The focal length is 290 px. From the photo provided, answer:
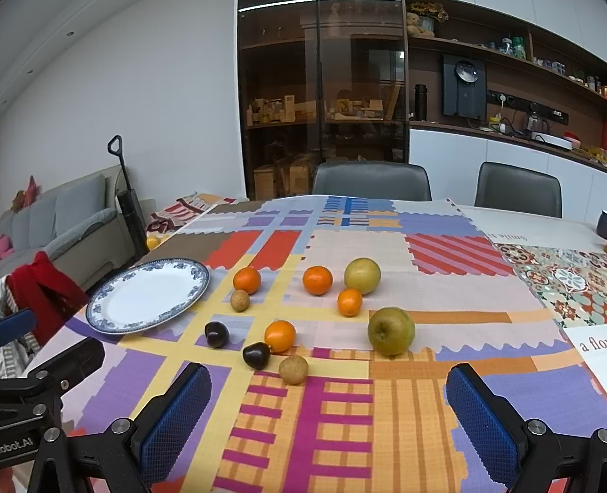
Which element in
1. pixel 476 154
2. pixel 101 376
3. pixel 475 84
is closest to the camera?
pixel 101 376

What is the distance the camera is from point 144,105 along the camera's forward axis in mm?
1709

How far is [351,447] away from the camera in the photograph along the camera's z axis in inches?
7.21

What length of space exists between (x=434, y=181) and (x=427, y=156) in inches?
4.96

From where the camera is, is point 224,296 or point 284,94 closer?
point 224,296

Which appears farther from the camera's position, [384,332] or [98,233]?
[98,233]

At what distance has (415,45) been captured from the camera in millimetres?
1238

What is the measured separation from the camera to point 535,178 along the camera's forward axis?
2.621 ft

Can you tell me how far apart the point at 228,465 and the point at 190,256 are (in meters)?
0.433

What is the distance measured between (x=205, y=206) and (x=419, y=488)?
5.667 ft

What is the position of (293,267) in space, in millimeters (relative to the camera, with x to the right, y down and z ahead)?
(-16, 35, 467)

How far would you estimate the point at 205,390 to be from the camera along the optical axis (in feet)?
0.320

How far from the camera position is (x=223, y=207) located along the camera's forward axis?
2.832 ft

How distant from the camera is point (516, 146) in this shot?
1059mm

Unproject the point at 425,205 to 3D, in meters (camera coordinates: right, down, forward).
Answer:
(0.344, -0.123, 0.768)

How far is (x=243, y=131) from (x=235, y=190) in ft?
1.768

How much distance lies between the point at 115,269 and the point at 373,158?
2079 millimetres

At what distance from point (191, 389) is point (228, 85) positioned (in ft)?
6.280

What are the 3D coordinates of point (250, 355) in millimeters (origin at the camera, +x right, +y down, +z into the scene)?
(-53, 105, 265)

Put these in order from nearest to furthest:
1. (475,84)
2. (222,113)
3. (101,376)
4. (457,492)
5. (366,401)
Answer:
(457,492) < (366,401) < (101,376) < (475,84) < (222,113)

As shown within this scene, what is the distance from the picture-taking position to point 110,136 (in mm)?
1838

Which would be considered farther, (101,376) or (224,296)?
(224,296)

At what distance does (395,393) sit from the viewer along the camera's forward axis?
0.228 metres
